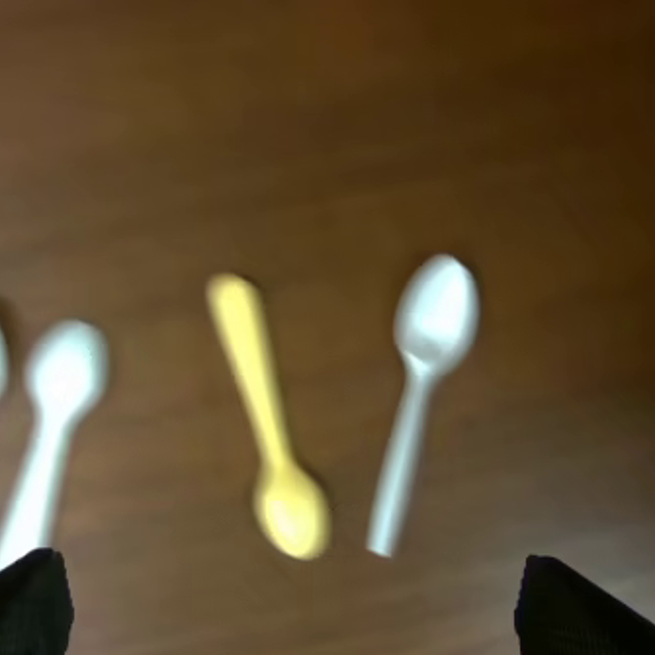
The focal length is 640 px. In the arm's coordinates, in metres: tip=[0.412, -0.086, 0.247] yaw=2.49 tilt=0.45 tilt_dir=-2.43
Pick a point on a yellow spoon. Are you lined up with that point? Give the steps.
Yellow spoon: pixel (290, 505)
Spot straight below the gripper: (248, 419)
Gap right in the image ≈ 0.023 m
Gap up in the image ≈ -0.047 m
Image right, in the arm's axes = (cos(yaw), sin(yaw)) = (cos(2.49), sin(2.49)) = (-0.795, 0.606)
Image up, in the arm's axes = (-sin(yaw), cos(yaw)) = (-0.606, -0.795)
Move = gap right * image right + gap up * image up = 0.023 * (-0.795, 0.606) + (-0.047) * (-0.606, -0.795) = (0.010, 0.051) m
Target = tip + move = (0.412, -0.086) + (0.010, 0.051) = (0.422, -0.035) m
Distance to move = sqrt(0.010^2 + 0.051^2) = 0.052 m
Lined up (within 0.02 m)? 0.052 >= 0.02, so no
